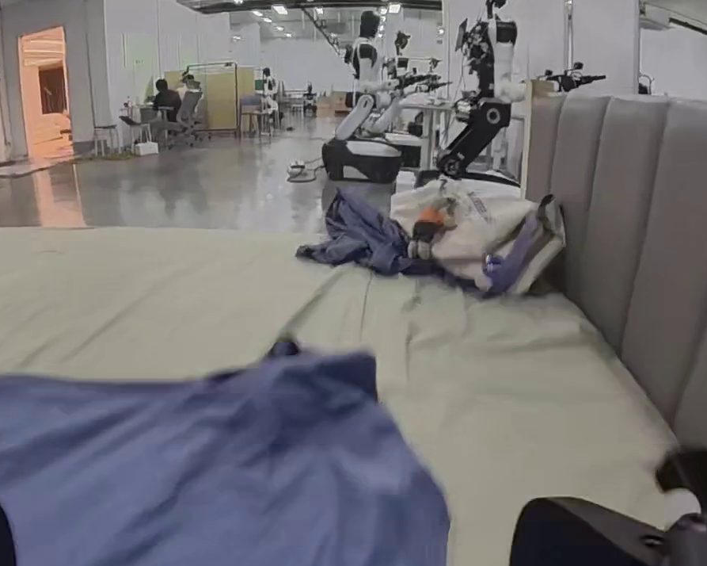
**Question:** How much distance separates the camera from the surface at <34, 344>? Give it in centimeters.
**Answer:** approximately 50.7 cm

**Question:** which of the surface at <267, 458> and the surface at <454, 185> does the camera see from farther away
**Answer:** the surface at <454, 185>

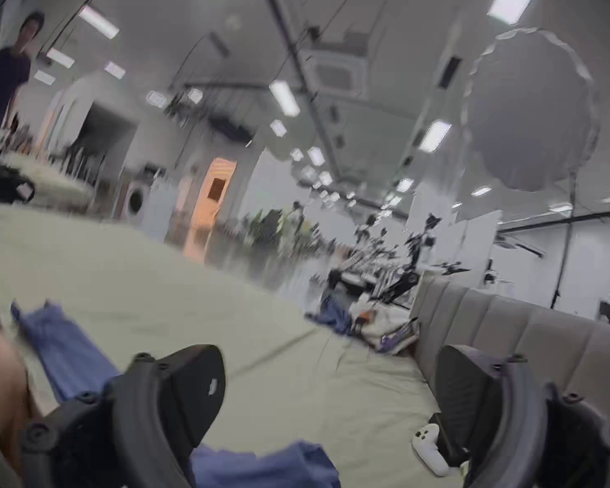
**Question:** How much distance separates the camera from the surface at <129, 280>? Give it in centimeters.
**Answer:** approximately 80.1 cm

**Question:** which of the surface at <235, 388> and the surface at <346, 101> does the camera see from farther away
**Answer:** the surface at <346, 101>

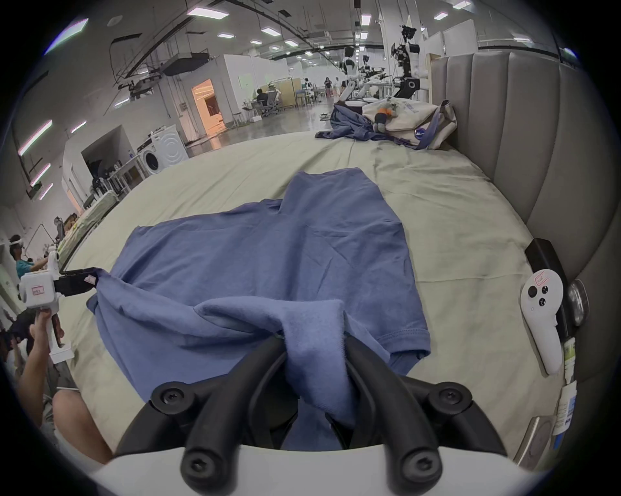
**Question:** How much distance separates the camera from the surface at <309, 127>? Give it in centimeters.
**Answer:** approximately 299.8 cm

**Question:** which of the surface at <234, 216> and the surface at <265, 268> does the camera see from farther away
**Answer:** the surface at <234, 216>

